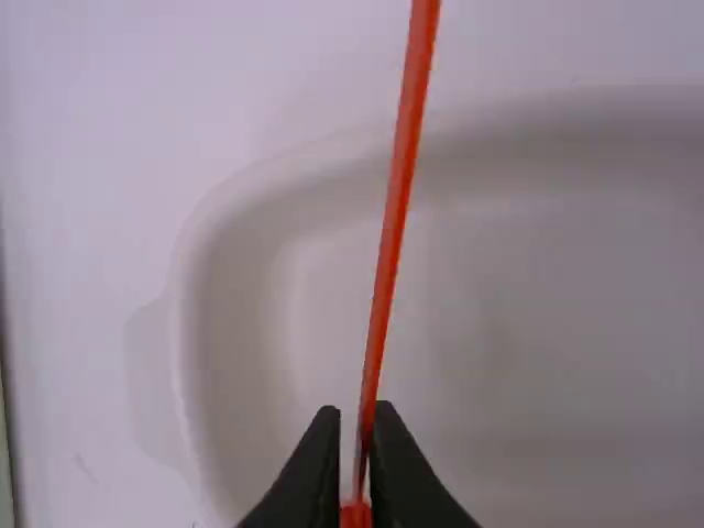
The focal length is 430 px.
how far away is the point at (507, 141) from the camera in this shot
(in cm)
12.7 cm
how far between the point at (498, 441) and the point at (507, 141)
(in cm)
10.4 cm
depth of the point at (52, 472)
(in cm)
23.7 cm
